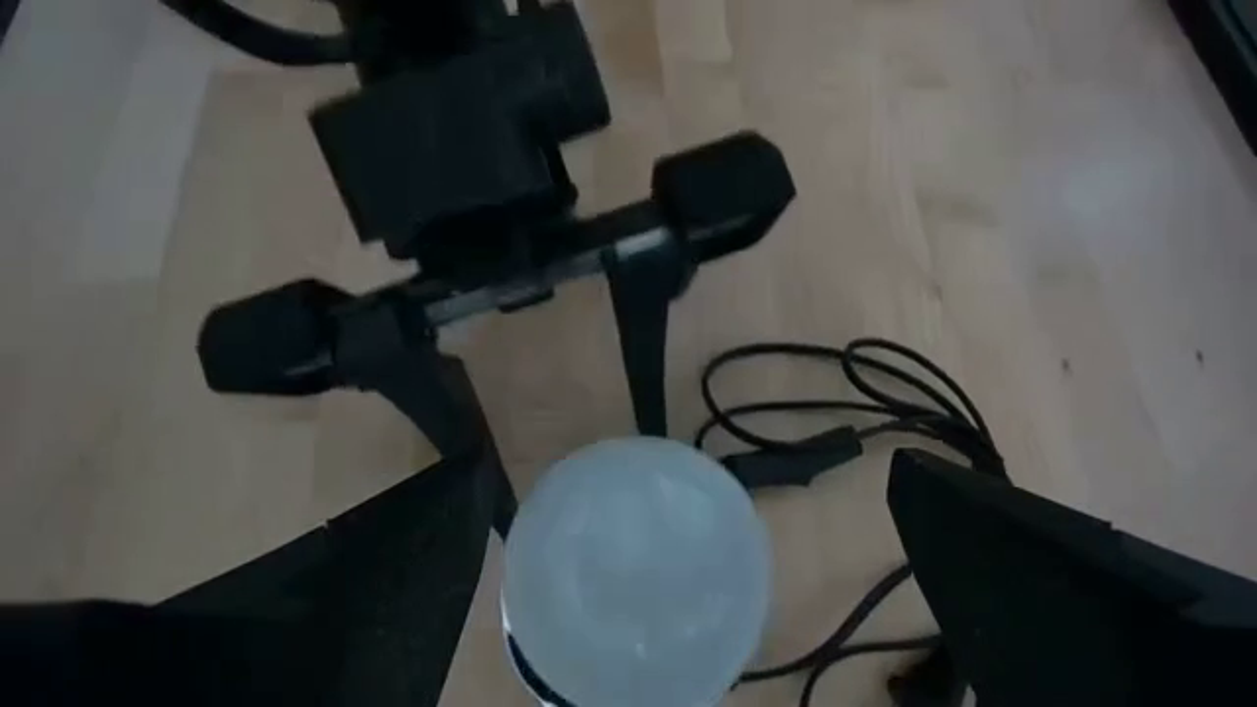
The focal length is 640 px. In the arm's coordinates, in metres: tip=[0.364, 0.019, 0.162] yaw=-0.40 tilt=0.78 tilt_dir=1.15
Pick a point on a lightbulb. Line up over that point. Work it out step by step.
Lightbulb: at (629, 560)
Spot straight below the gripper: (680, 498)
Gap right in the picture ≈ -0.011 m
Gap up in the picture ≈ -0.012 m
Picture right, in the arm's axes = (cos(yaw), sin(yaw)) = (cos(-0.40), sin(-0.40)) = (0.921, -0.389)
Picture up, in the arm's axes = (-sin(yaw), cos(yaw)) = (0.389, 0.921)
Move = gap right × picture right + gap up × picture up = -0.011 × (0.921, -0.389) + (-0.012) × (0.389, 0.921) = (-0.015, -0.007) m
Target = tip + move = (0.364, 0.019) + (-0.015, -0.007) = (0.349, 0.012) m
Distance to move = √((-0.015)² + (-0.007)²) = 0.017 m
Lined up to begin with (within 0.02 m)? 0.017 < 0.02, so yes
